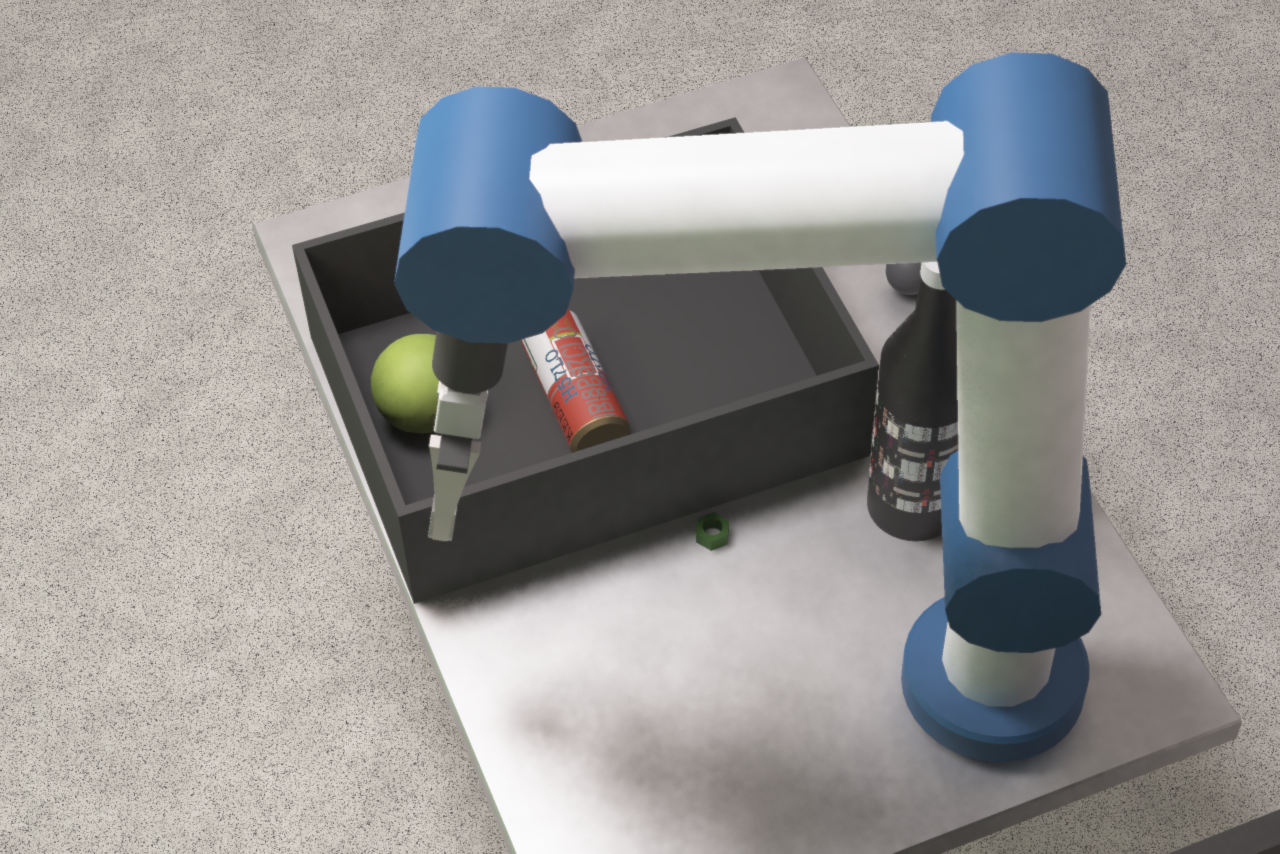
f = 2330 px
Q: How far away from the viewer does the bottle near (915, 415) sit?
A: It's 5.8 ft away.
Q: How far away from the viewer does the nut near (712, 523) sit?
A: It's 6.2 ft away.
Q: How far away from the viewer does the can near (576, 385) sit?
A: It's 6.3 ft away.
Q: How far away from the viewer does point (992, 407) sit?
A: It's 4.9 ft away.
Q: How far away from the viewer does point (1230, 414) sit?
A: It's 9.2 ft away.
Q: How far away from the viewer does point (814, 505) sit?
A: It's 6.3 ft away.
